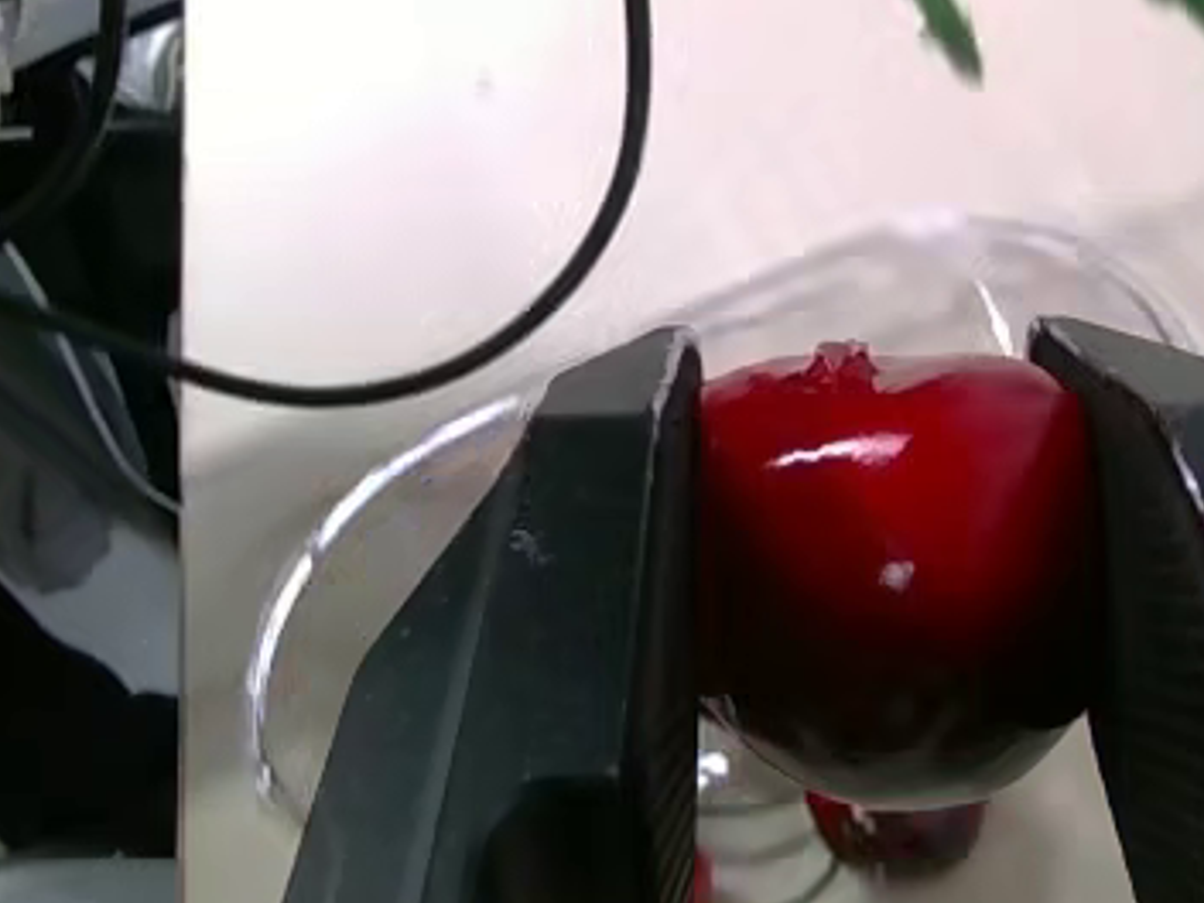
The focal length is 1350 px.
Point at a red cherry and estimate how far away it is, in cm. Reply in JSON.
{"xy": [897, 590], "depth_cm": 7.8}
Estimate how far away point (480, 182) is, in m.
0.379
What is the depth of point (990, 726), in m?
0.079
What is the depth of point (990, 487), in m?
0.080
